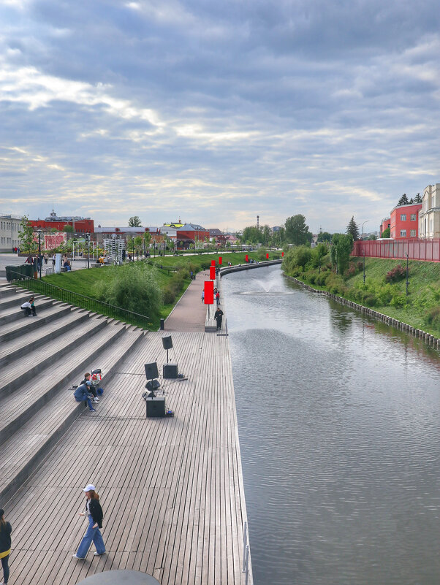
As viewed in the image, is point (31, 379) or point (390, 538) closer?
point (390, 538)

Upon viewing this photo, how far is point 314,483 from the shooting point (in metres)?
14.7

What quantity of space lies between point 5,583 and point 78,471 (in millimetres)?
4470

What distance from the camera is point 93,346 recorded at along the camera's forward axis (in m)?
25.5

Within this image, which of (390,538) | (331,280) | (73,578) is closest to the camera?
(73,578)

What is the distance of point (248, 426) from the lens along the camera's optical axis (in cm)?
1869

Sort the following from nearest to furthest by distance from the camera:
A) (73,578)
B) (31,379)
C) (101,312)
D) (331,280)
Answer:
1. (73,578)
2. (31,379)
3. (101,312)
4. (331,280)

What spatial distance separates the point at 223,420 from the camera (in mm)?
17547

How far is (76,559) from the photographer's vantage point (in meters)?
9.90

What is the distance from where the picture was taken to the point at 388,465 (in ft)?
51.7

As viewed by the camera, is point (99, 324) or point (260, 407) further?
point (99, 324)

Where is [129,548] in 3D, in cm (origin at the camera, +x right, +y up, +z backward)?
(-187, -531, -1031)

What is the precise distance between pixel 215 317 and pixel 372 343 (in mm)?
11180

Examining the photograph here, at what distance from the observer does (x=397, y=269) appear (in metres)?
56.8

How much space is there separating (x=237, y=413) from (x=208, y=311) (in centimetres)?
2122

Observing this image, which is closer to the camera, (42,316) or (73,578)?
(73,578)

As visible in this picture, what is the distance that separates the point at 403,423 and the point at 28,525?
13.9 m

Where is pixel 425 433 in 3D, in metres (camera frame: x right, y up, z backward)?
(7.51, -5.17, -18.20)

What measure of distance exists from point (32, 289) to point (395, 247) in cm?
4807

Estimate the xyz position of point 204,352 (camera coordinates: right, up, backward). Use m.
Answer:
(-0.91, -3.47, -28.77)

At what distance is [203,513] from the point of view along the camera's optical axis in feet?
38.3

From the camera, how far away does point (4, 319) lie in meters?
24.5

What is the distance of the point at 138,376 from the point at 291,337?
16.5 meters
